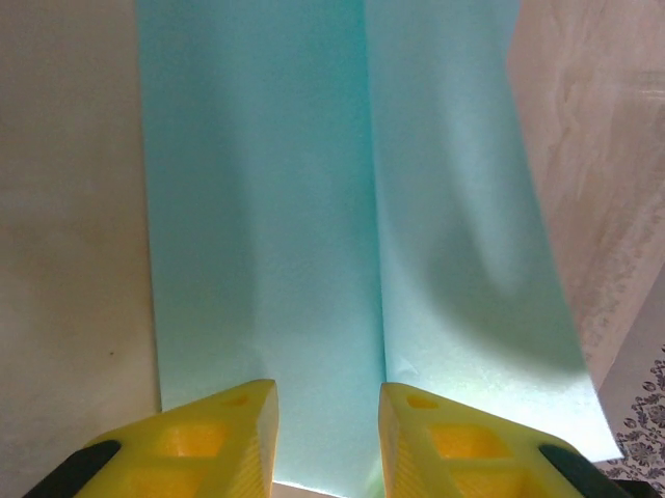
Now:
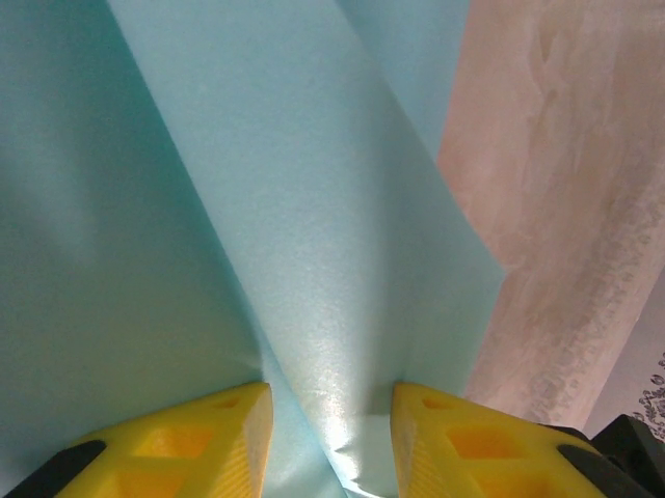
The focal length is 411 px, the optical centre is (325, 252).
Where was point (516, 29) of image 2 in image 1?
[549, 73]
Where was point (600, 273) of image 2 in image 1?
[588, 301]
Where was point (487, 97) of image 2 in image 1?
[525, 121]
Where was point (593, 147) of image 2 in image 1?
[592, 182]
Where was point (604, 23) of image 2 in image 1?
[607, 80]
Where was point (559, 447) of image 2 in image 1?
on the gripper
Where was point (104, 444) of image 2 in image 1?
on the gripper
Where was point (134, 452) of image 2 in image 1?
on the gripper
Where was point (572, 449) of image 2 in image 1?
on the gripper
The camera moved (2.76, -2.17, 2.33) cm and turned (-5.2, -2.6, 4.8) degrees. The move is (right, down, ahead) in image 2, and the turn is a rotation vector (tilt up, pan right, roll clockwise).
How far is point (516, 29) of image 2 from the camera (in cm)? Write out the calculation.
In image 1: (549, 73)
Lens distortion: small
Corrected for the turn = (549, 73) rotated by (5.2, 2.6, -4.8) degrees = (567, 0)
Disparity in x = 567 − 516 = 51 px
Pixels from centre = 567 − 325 = 242 px
Depth = (focal length × move right − pixels from centre × move ahead) ÷ disparity = (411 × 2.76 − 242 × 2.33) ÷ 51 = (1134.36 − 563.86) ÷ 51 = 570.5 ÷ 51 = 11.2 cm
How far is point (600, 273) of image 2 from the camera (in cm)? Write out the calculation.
In image 1: (588, 301)
Lens distortion: small
Corrected for the turn = (588, 301) rotated by (5.2, 2.6, -4.8) degrees = (616, 241)
Disparity in y = 241 − 273 = -32 px
Pixels from centre = 241 − 252 = -11 px
Depth = (focal length × move down − pixels from centre × move ahead) ÷ disparity = (411 × (-2.17) − (-11) × 2.33) ÷ (-32) = (-891.87 − (-25.63)) ÷ (-32) = -866.24 ÷ (-32) = 27.1 cm
